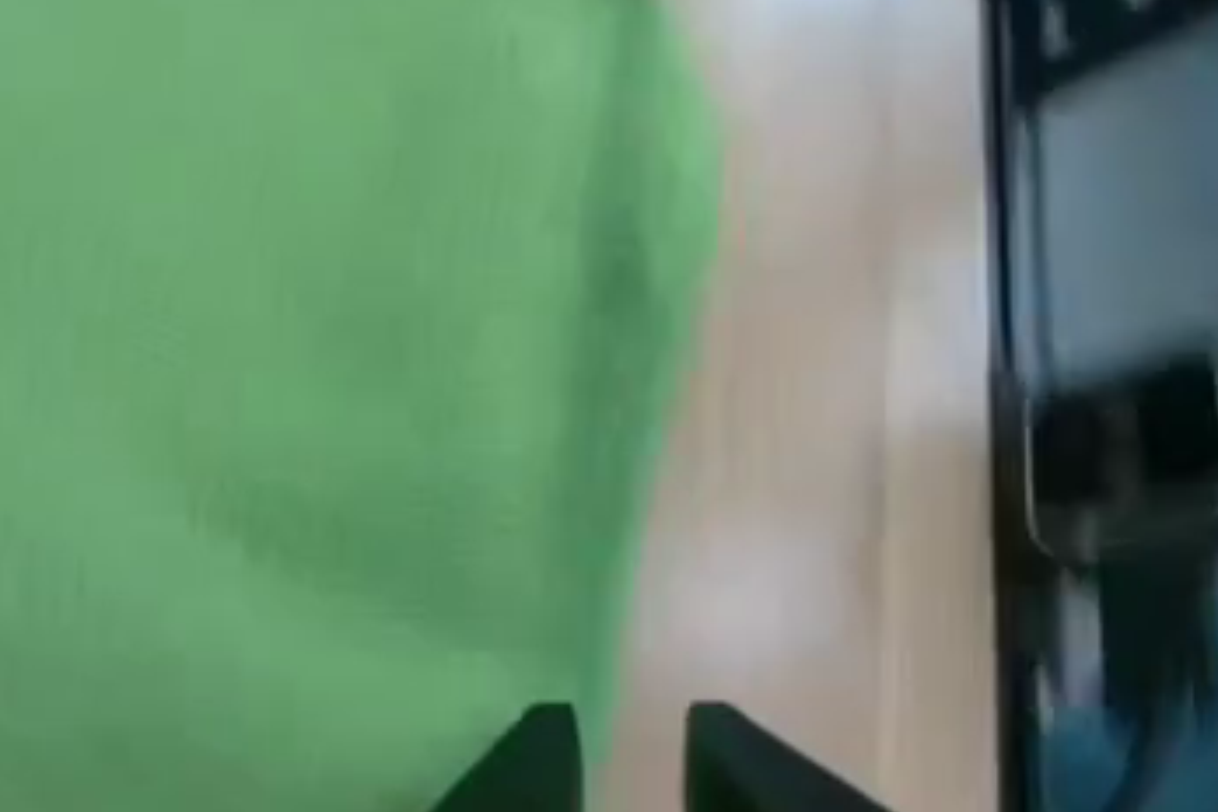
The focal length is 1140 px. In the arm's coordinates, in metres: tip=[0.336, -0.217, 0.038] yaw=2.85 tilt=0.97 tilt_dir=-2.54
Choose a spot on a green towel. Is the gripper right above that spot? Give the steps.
Green towel: pixel (50, 285)
Spot straight below the gripper: (402, 806)
Error right in the image ~ -0.049 m
Error up in the image ~ 0.052 m
Image right, in the arm's axes = (cos(yaw), sin(yaw)) = (cos(2.85), sin(2.85)) = (-0.958, 0.287)
Image up, in the arm's axes = (-sin(yaw), cos(yaw)) = (-0.287, -0.958)
Move = error right * image right + error up * image up = -0.049 * (-0.958, 0.287) + 0.052 * (-0.287, -0.958) = (0.032, -0.064) m
Target = tip + move = (0.336, -0.217) + (0.032, -0.064) = (0.368, -0.281) m
Distance to move = sqrt(0.032**2 + (-0.064)**2) = 0.072 m
Lined up (within 0.02 m)? 0.072 >= 0.02, so no
